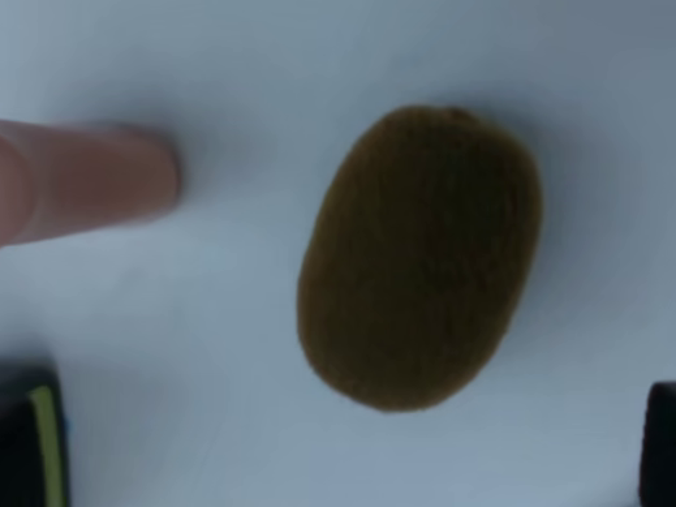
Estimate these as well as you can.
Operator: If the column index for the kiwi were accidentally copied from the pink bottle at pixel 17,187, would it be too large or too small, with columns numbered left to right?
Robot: Too small.
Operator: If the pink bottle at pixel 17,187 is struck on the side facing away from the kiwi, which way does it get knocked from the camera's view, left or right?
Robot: Right.
